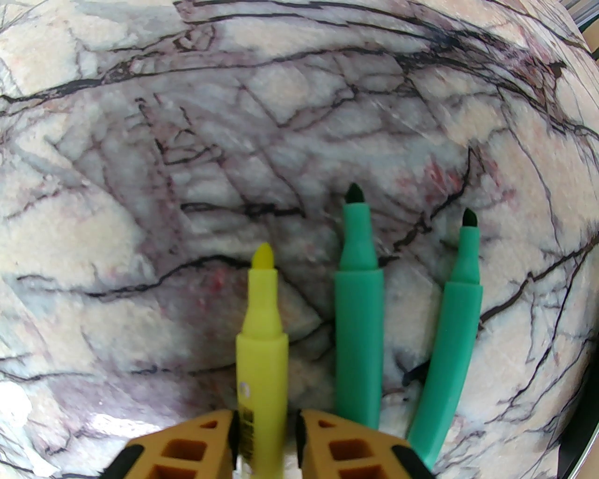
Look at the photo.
Seen from the camera, the spot at pixel (396, 96) lies at a depth of 101 millimetres.
The direct distance between the uncapped yellow marker at (262, 337) and the spot at pixel (399, 48) works out to 121 millimetres.
From where the picture was taken, the spot at pixel (364, 66) is about 101 millimetres away.
The segment joining the spot at pixel (364, 66) and the spot at pixel (471, 296) has a length of 91 millimetres.
As the crow flies, the spot at pixel (442, 195) to the spot at pixel (208, 320) is 92 millimetres.
The distance from the camera to the spot at pixel (472, 428) is 99 millimetres.
